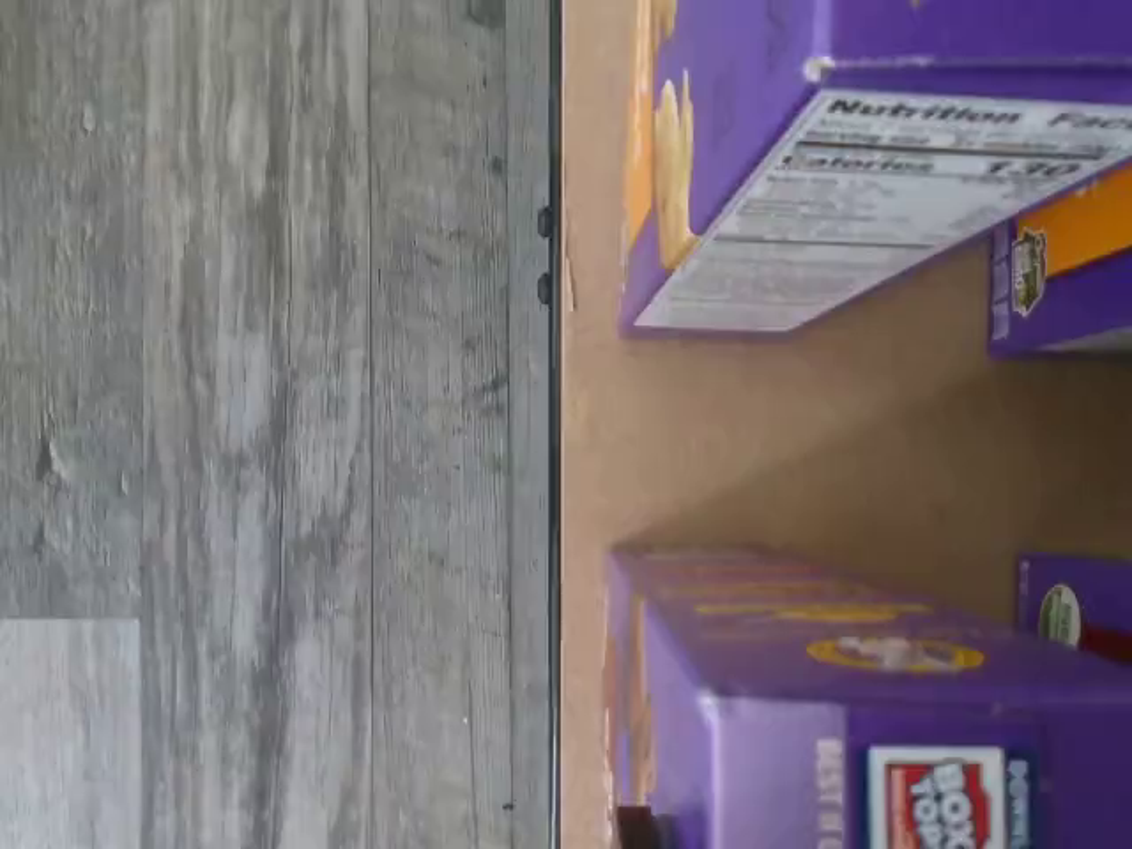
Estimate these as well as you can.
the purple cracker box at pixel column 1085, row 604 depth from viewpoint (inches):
10.5
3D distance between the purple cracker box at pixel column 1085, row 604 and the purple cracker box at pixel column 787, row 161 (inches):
7.3
